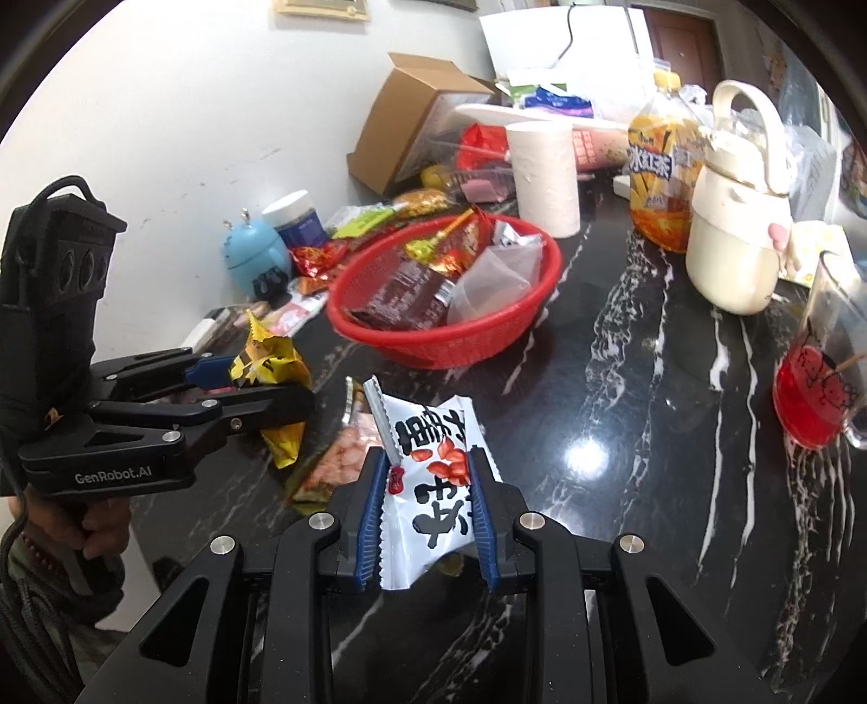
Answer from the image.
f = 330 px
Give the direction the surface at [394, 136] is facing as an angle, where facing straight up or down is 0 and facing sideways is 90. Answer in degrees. 89
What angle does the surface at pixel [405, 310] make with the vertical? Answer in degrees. 59
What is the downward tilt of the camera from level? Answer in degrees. 42
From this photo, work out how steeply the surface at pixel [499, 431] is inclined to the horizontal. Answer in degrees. 0
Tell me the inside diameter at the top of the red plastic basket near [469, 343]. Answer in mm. 161
